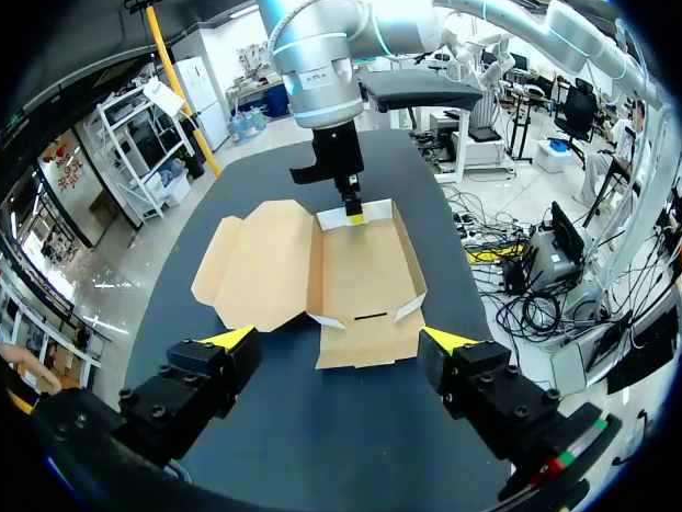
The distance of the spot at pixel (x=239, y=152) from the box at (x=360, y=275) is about 339.7 centimetres.
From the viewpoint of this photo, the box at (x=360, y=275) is 35.5 centimetres away.
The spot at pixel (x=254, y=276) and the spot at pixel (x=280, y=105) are 442.1 centimetres apart.
